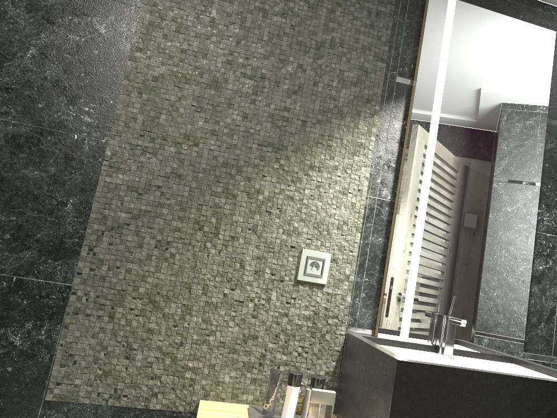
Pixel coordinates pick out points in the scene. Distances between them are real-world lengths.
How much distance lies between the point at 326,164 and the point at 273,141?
24cm

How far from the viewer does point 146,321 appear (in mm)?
1942

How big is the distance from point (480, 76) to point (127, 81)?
1.52 meters

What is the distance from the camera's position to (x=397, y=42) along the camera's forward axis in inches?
85.9

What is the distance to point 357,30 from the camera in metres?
2.16

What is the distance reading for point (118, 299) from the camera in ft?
6.37

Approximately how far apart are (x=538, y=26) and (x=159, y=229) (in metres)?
1.98

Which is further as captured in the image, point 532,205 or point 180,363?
point 532,205

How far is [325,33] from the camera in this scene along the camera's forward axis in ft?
7.04

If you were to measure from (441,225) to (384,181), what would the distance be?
1.02ft

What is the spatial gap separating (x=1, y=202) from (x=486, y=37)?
2121 millimetres

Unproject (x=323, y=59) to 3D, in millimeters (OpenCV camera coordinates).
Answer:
(195, -652, 2132)

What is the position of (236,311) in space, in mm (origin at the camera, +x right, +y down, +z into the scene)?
(-162, 401, 1978)

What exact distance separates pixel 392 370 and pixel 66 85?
1590mm

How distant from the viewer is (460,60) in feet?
7.07

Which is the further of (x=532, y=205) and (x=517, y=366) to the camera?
(x=532, y=205)

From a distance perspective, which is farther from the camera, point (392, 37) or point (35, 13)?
point (392, 37)

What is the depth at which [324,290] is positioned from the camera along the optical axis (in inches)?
79.5

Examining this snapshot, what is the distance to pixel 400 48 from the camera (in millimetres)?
2179

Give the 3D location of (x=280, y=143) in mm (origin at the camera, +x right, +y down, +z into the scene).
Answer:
(11, -273, 2066)

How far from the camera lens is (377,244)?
2.07 metres
